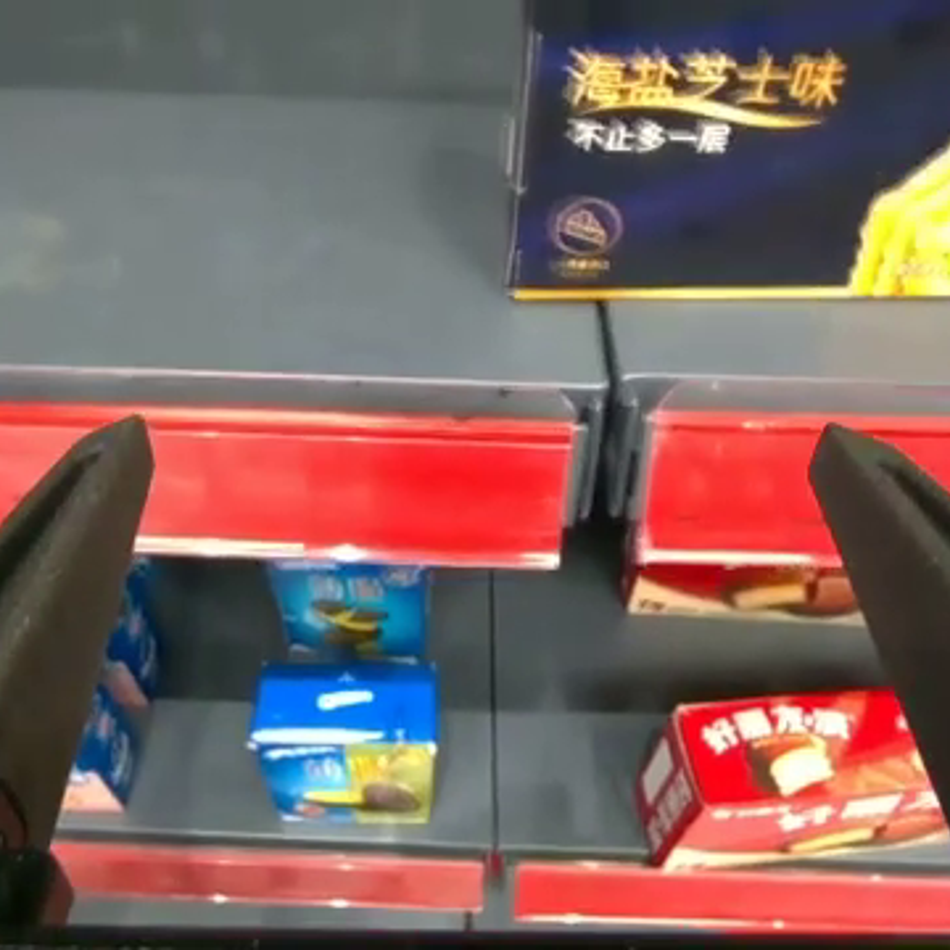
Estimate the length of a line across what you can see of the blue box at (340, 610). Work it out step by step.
Physical size ~ 9.6 cm
Edge pixels: (281, 610), (426, 610)
Apparent size = 426 - 281 = 145 px
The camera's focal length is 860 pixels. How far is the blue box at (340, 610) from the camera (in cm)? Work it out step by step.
Distance from the camera = focal length * physical size / apparent size = 860 * 9.6 / 145 = 56.9 cm
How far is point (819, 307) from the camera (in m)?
0.23
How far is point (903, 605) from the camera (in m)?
0.10
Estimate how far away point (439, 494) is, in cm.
21.8
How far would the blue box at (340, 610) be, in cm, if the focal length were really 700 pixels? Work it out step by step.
Distance from the camera = focal length * physical size / apparent size = 700 * 9.6 / 145 = 46.3 cm
